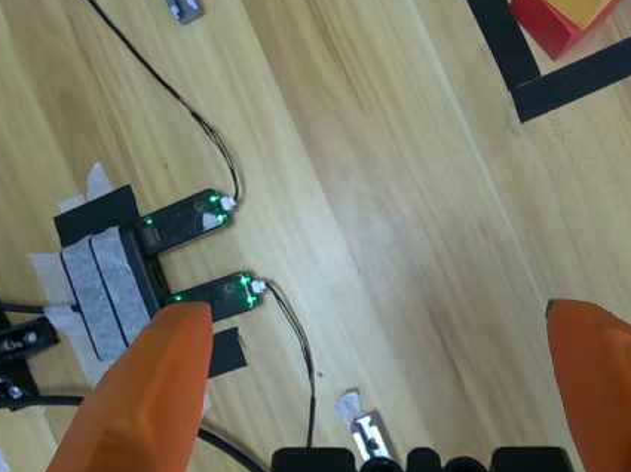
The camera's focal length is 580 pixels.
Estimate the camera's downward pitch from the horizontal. 79 degrees.
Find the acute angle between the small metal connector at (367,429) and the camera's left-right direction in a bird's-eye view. 60 degrees.
